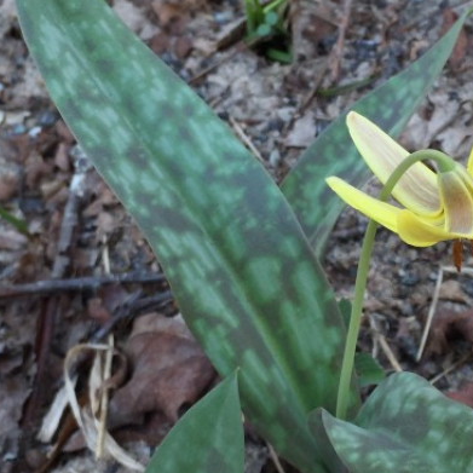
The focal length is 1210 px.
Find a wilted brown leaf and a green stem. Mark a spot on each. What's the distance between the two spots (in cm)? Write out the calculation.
Wilted brown leaf: at (161, 371), depth ≈ 40.1 cm
Green stem: at (364, 271), depth ≈ 30.8 cm
Gap across the image ≈ 7.5 cm
Depth gap = 40.1 - 30.8 = 9.3 cm
Total distance = sqrt(gap across the image^2 + depth gap^2) = sqrt(7.5^2 + 9.3^2) = 11.9 cm
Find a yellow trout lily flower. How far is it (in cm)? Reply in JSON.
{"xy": [453, 183], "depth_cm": 29.1}
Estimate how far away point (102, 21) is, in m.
0.34
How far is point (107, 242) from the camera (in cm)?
44.7
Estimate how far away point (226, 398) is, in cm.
31.4
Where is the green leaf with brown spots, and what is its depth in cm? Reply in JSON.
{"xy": [344, 150], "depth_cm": 36.7}
